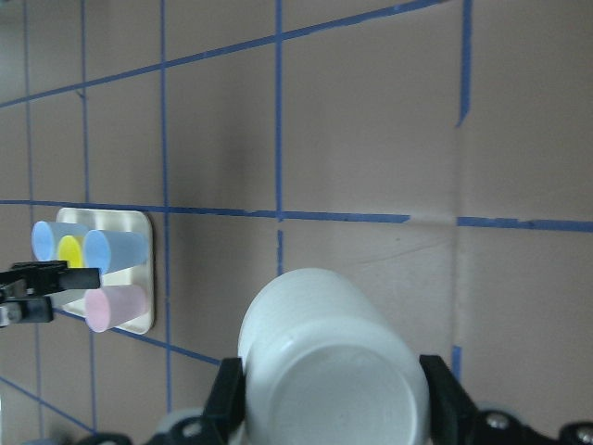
> Find out if pixel (x=546, y=67) is farther than 30 cm from the camera
yes
> What's the additional depth of pixel (x=139, y=221) compared with pixel (x=212, y=72)? I need it in centimeters. No need to be exact.
approx. 11 cm
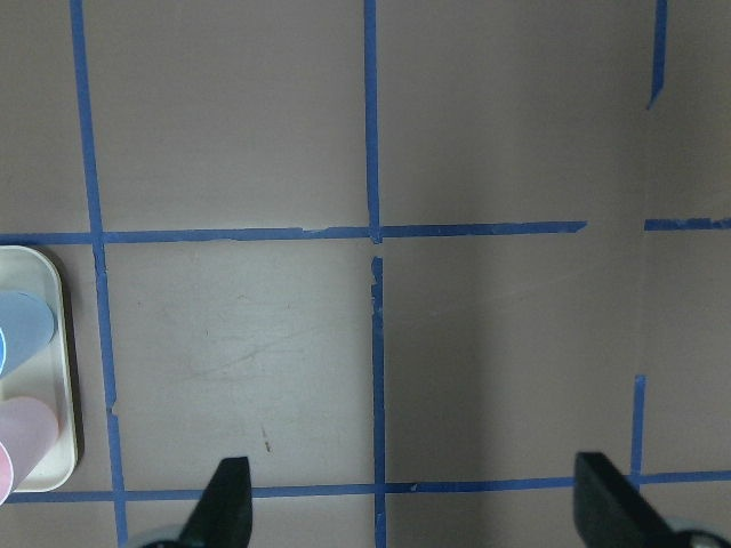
> Find out if pixel (x=392, y=457) is farther than 32 cm from the camera
yes
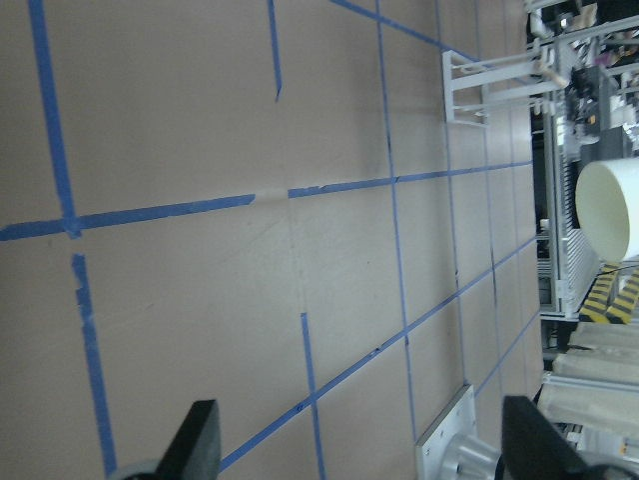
> Find out if pixel (x=449, y=151) is farther than 70 cm from the camera
yes
